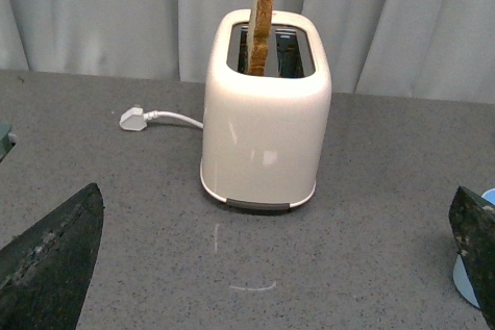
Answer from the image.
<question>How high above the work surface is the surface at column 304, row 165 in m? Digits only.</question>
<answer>0.071</answer>
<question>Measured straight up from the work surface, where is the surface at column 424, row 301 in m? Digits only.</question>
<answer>0.000</answer>
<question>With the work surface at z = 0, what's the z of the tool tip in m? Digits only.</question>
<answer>0.278</answer>
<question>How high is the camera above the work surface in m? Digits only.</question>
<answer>0.349</answer>
